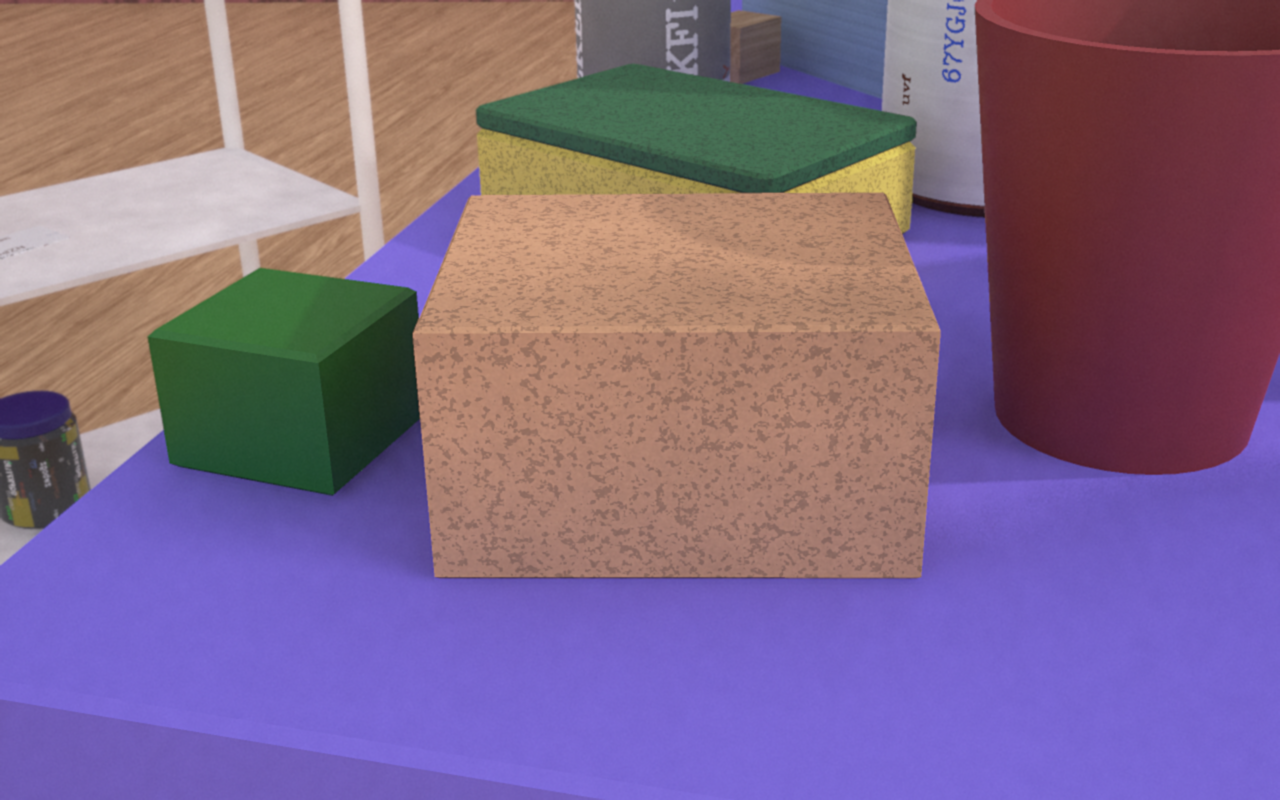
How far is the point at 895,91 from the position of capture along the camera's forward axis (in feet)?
1.395

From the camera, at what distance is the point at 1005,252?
284 millimetres

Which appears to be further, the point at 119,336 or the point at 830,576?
the point at 119,336

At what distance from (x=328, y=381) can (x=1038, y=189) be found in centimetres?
13.4

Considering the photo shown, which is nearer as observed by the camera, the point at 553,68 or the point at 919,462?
the point at 919,462

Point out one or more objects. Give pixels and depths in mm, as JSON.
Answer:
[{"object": "block", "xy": [288, 378], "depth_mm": 274}]

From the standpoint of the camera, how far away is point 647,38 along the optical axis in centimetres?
49.0

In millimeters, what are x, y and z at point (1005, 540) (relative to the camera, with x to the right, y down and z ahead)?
(65, 25, 265)

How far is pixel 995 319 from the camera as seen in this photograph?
0.975ft

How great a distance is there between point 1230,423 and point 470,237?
5.84 inches

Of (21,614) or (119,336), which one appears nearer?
(21,614)

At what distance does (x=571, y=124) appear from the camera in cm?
39.6

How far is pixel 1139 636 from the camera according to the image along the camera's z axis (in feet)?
0.782

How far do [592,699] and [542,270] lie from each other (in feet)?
0.249

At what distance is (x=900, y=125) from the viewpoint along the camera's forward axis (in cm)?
39.1

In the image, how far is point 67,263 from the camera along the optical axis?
4.297 feet

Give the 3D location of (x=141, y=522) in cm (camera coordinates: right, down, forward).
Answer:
(-9.3, 2.3, 27.6)

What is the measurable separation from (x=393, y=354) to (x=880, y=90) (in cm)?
30.1
